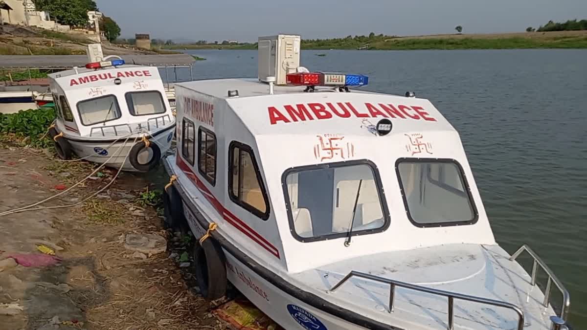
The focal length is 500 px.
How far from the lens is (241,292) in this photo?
565 centimetres

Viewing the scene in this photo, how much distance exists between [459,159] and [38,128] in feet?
46.6

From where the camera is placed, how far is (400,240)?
185 inches

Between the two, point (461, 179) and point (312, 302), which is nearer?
point (312, 302)

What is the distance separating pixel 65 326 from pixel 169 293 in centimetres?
149

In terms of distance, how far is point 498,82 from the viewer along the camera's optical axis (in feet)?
97.1

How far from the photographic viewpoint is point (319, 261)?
14.7 feet

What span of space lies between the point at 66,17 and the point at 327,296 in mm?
84351

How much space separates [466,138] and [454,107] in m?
5.87

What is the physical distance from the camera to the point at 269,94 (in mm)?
5652

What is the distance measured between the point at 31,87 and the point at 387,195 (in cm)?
1682

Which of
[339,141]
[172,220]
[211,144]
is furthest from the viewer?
[172,220]

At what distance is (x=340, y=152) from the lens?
4773 mm

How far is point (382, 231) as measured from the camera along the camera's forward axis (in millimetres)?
4676

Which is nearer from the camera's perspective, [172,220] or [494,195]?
[172,220]

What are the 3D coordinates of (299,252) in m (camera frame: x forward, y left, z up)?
(4.45, -0.05, -0.79)

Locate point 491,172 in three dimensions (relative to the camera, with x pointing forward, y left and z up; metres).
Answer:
(12.74, -5.10, -0.19)

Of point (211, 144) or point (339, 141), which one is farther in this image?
point (211, 144)

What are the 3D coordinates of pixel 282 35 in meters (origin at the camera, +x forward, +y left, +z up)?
(6.67, 0.14, 1.74)

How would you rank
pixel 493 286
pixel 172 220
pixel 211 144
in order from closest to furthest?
pixel 493 286, pixel 211 144, pixel 172 220

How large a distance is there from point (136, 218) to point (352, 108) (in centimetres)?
549

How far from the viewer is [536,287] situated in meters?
4.20

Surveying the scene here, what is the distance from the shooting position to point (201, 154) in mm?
6668
